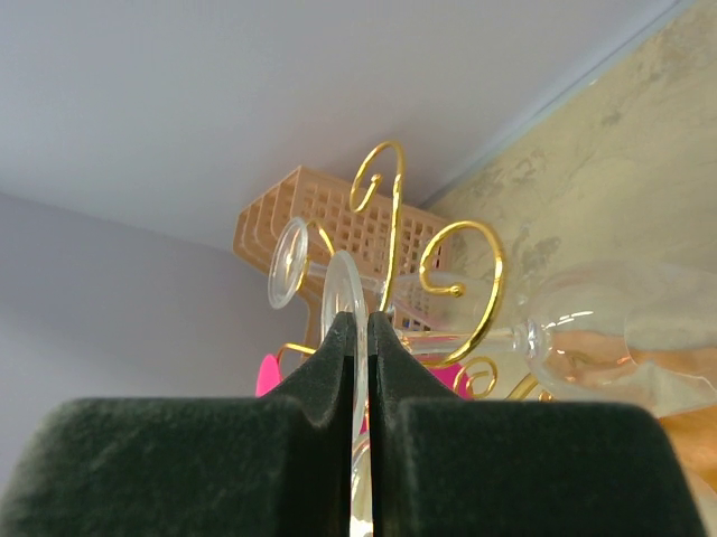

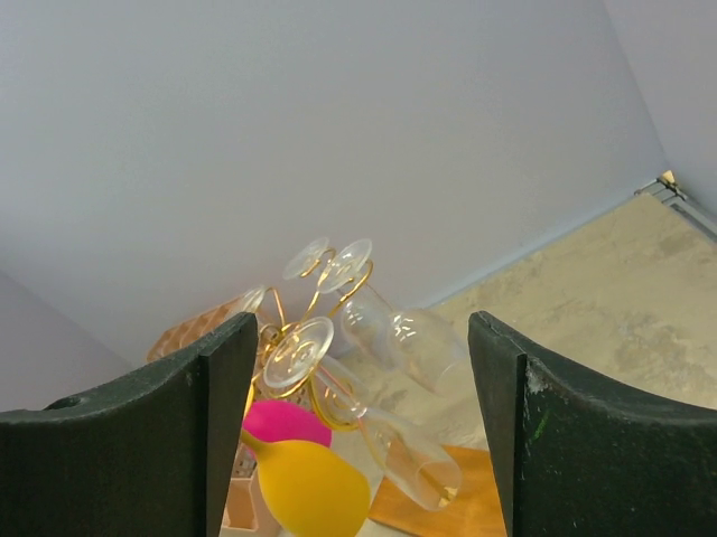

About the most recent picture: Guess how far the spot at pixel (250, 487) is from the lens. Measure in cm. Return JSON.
{"estimate_cm": 73.1}
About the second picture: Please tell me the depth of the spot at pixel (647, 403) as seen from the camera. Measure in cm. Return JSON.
{"estimate_cm": 7.3}
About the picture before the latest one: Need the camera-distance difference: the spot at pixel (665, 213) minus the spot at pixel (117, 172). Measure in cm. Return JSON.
{"estimate_cm": -31.8}
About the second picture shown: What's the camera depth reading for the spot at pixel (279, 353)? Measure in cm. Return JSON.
{"estimate_cm": 36.4}
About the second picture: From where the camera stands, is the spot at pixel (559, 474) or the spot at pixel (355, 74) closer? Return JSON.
{"estimate": "spot at pixel (559, 474)"}
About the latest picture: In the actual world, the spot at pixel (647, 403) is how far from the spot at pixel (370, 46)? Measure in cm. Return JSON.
{"estimate_cm": 70.2}
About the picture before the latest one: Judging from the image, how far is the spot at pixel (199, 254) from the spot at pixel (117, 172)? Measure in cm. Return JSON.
{"estimate_cm": 25.7}
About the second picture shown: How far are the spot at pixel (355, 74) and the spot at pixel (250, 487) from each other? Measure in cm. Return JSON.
{"estimate_cm": 69.7}
